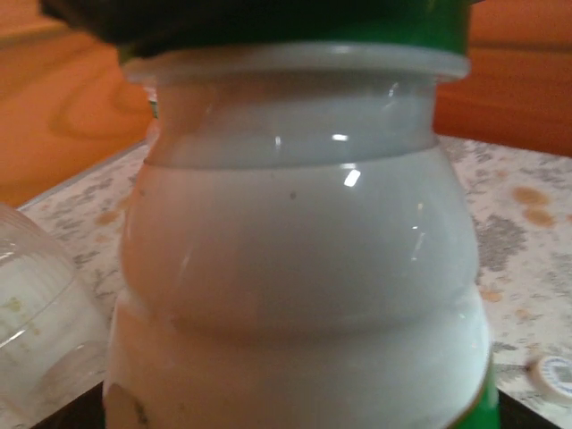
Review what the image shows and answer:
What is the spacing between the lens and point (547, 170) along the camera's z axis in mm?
448

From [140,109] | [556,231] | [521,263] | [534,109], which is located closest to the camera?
[521,263]

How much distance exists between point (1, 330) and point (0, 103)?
426 millimetres

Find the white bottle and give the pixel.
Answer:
[295,268]

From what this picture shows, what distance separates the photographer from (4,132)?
1.493ft

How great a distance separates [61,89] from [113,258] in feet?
0.982

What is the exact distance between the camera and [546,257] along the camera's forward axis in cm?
32.9

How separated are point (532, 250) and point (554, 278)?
3.6 centimetres

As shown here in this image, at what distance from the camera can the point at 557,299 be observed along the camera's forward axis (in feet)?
0.957

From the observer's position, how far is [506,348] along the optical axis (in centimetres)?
26.1

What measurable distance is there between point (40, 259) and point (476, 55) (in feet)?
1.900

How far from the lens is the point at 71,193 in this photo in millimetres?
476

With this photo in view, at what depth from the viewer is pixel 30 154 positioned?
488mm

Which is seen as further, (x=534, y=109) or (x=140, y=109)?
(x=140, y=109)

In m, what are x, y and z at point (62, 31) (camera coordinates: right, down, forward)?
(-0.314, -0.254, 0.482)

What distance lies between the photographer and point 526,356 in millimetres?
255

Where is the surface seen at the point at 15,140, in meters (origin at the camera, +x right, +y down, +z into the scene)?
(-0.368, -0.099, 0.468)

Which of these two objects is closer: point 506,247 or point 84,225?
point 506,247
